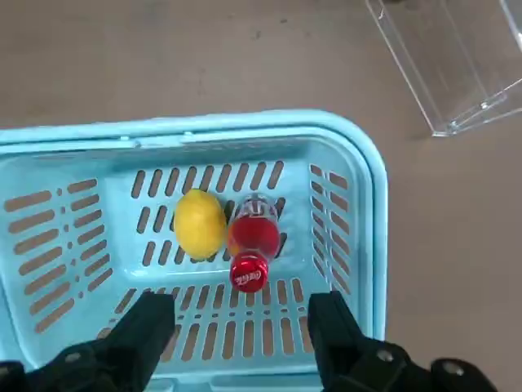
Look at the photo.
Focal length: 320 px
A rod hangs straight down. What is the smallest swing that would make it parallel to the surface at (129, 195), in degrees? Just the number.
85
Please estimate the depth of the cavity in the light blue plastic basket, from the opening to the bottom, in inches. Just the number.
7.0
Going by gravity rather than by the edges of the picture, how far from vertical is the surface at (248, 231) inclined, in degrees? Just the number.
20
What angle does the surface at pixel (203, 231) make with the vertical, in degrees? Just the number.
76
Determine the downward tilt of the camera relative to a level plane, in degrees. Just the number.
78
